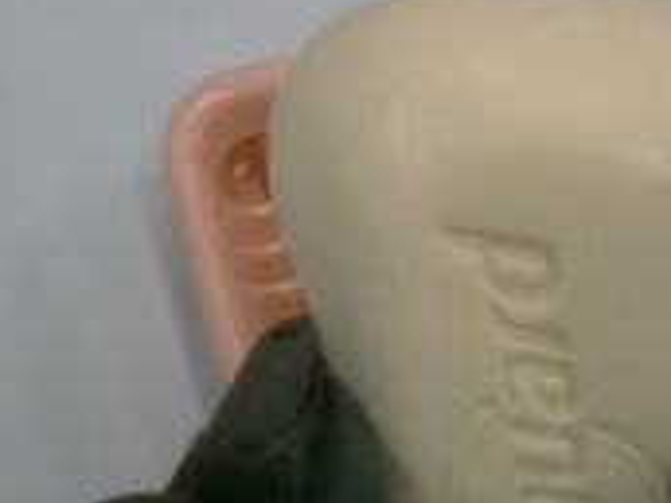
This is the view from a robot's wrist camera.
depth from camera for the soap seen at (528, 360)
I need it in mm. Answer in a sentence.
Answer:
The distance from the camera to the soap seen at (528, 360) is 78 millimeters.
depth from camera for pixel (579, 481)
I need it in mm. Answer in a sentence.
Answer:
The distance from the camera to pixel (579, 481) is 78 millimeters.
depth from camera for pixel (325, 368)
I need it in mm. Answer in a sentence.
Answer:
The distance from the camera to pixel (325, 368) is 92 millimeters.
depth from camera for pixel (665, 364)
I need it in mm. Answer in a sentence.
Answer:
The distance from the camera to pixel (665, 364) is 78 millimeters.
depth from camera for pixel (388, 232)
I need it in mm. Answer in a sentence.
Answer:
The distance from the camera to pixel (388, 232) is 80 millimeters.
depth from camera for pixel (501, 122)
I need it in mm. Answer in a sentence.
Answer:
The distance from the camera to pixel (501, 122) is 77 millimeters.
